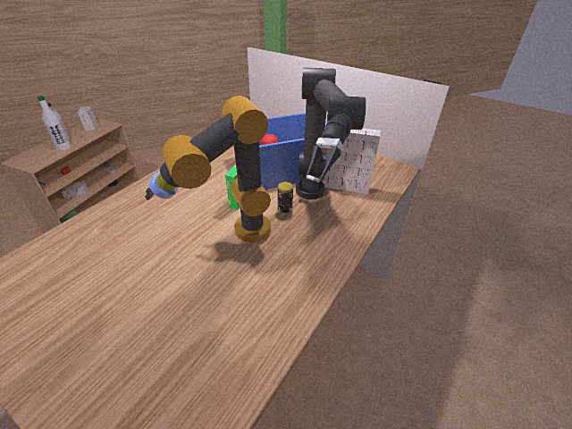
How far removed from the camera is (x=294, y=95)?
6.189 ft

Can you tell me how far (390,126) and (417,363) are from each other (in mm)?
1273

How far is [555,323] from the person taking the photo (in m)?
2.025

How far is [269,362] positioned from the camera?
91.7cm

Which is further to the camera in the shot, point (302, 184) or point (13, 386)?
point (302, 184)

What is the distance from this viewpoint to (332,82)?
1.078 metres

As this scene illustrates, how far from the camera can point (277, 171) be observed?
149.1 cm

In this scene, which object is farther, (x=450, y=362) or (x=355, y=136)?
(x=450, y=362)

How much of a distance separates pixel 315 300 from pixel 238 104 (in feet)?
2.130

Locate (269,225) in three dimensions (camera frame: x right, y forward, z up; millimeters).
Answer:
(-64, 1292, -43)

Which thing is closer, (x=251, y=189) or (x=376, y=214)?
(x=251, y=189)

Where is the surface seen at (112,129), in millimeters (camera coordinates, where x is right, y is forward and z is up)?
(-1123, 2172, 551)

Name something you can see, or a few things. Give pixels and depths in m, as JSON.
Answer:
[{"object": "jar", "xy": [285, 197], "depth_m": 1.346}, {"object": "box", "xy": [354, 162], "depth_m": 1.430}]

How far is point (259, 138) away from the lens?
1.018 m

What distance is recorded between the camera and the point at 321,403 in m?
1.665

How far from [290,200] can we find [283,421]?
42.06 inches

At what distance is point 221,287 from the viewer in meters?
1.108

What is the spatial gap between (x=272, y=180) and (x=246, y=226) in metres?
0.333
